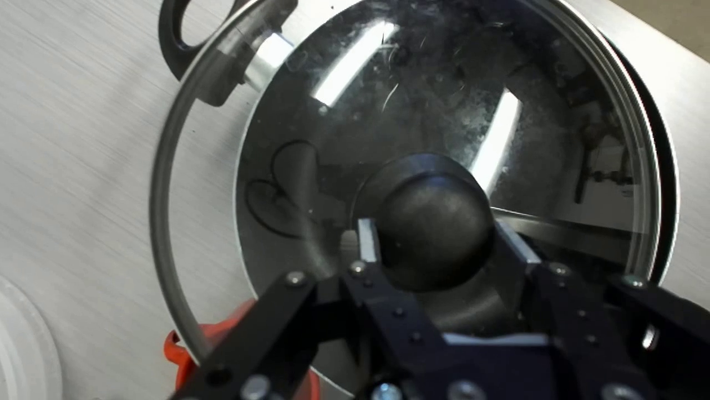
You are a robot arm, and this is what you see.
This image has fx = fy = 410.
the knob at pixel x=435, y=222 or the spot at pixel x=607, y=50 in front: the knob at pixel x=435, y=222
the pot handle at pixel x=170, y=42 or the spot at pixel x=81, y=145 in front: the pot handle at pixel x=170, y=42
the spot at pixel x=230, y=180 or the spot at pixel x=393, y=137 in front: the spot at pixel x=393, y=137
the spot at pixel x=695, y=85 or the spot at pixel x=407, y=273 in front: the spot at pixel x=407, y=273
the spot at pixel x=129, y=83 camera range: 34 cm
